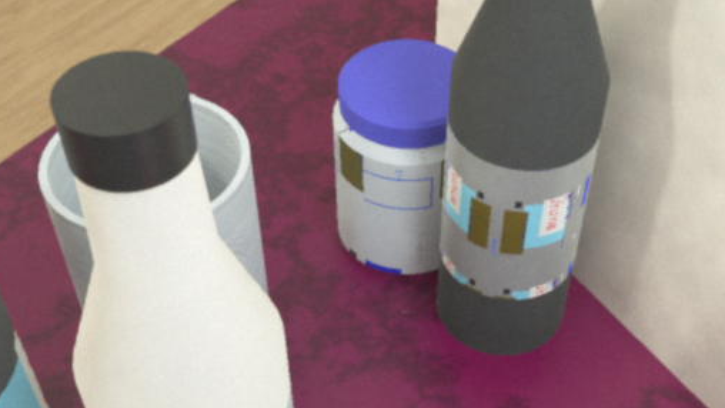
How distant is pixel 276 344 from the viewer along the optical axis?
0.292 meters

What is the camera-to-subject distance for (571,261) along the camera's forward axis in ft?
1.441

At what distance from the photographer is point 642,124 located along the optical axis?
1.333 feet

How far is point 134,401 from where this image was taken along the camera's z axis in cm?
27.3

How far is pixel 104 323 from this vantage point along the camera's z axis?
268 mm

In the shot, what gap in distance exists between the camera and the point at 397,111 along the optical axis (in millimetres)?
435

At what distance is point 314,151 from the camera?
22.12 inches

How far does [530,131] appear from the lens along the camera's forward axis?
36.8 cm

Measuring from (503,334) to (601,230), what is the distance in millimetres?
66

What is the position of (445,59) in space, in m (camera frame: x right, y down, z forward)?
(0.037, -0.065, 0.460)

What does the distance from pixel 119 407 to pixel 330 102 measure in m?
0.338

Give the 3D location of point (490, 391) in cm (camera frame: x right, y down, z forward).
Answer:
(5.6, 8.3, 44.9)

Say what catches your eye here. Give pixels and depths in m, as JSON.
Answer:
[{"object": "jar", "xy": [393, 153], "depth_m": 0.441}, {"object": "bottle", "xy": [173, 331], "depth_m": 0.264}]
